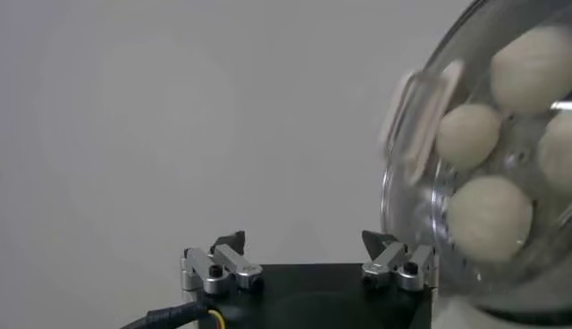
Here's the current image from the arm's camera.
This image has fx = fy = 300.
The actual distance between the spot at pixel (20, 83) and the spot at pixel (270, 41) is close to 54 cm.
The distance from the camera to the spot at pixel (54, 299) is 65 cm.
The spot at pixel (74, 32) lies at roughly 61 cm from the camera.
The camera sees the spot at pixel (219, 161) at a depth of 62 cm.
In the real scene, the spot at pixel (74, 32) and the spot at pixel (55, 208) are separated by 37 cm, point to point.
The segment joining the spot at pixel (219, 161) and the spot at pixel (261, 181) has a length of 10 cm.
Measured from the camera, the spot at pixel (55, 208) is 63 cm away.
